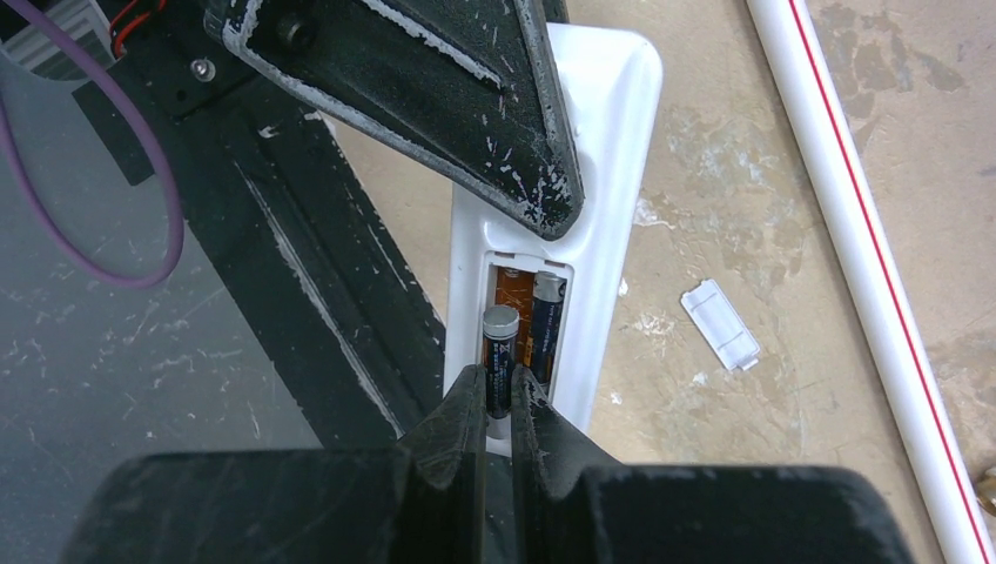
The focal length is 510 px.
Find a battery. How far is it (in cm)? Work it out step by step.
Position in the image: (499, 314)
Edge pixels: (500, 306), (500, 418)
Span in the image = 418 − 306 = 112 px
Real span ≈ 3.1 cm
Distance from the camera = focal length × real span / span in the image = 510 × 3.1 / 112 = 14.1 cm
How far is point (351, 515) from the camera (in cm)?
3.1
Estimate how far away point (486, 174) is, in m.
0.12
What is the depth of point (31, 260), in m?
0.32
